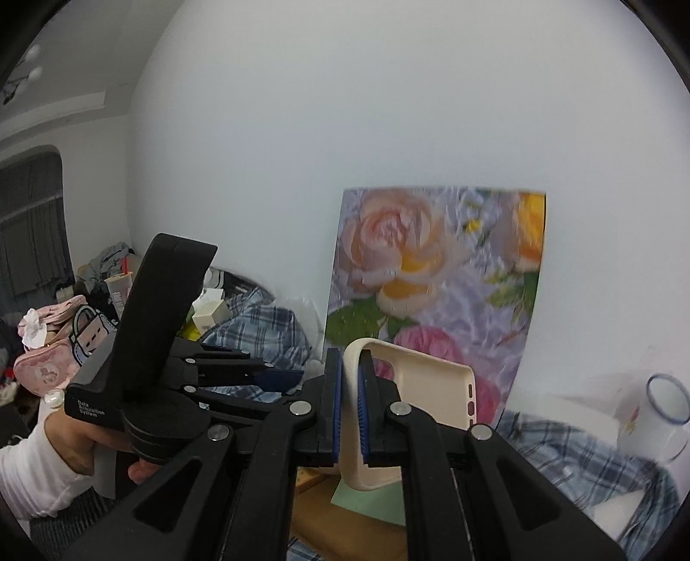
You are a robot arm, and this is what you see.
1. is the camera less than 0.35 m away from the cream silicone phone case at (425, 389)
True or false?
true
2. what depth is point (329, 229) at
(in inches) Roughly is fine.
19 in
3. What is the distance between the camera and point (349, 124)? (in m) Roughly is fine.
0.39 m
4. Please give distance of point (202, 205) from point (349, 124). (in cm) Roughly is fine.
62 cm
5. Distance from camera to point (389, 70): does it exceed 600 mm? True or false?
false
